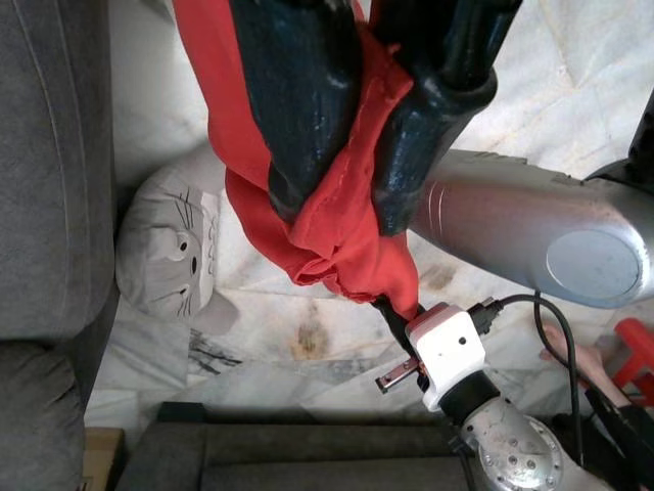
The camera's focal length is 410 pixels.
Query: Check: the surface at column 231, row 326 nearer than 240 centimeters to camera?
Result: yes
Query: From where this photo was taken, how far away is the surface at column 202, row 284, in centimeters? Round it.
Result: roughly 94 centimeters
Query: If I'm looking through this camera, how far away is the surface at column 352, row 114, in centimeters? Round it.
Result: roughly 6 centimeters
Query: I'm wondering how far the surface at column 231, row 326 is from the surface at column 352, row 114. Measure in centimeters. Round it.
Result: roughly 113 centimeters
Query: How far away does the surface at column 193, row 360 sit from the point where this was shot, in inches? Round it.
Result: roughly 47 inches
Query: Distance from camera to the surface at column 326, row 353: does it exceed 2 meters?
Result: no
